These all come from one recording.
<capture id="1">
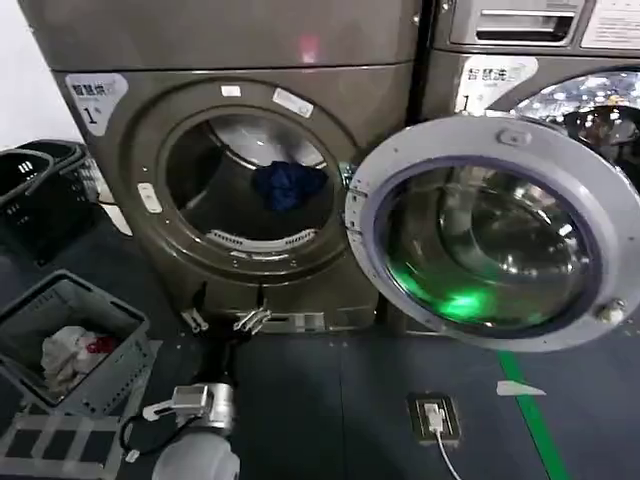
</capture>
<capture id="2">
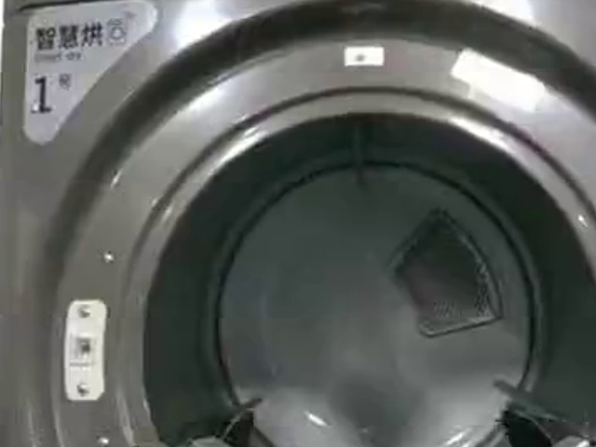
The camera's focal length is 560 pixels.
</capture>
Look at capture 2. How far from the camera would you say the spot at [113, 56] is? Approximately 17.9cm.
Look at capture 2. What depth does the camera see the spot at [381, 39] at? Approximately 17.4cm.
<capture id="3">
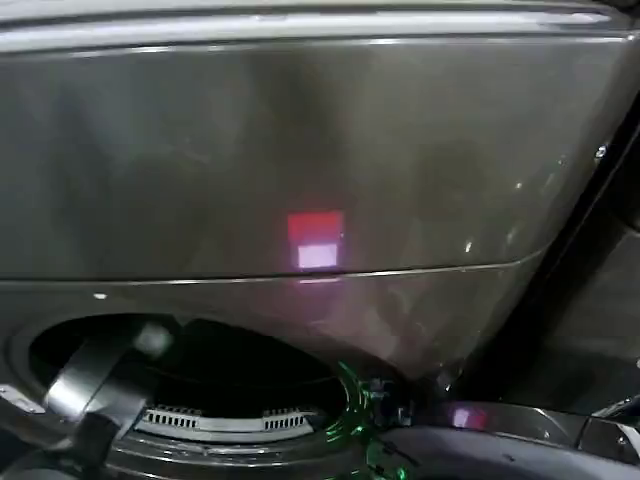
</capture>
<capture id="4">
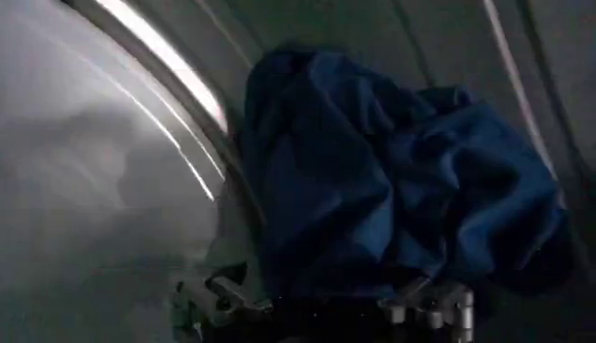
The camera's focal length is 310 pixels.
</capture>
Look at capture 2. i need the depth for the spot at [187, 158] Approximately 19.1cm.
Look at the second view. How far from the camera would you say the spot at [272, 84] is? Approximately 17.7cm.
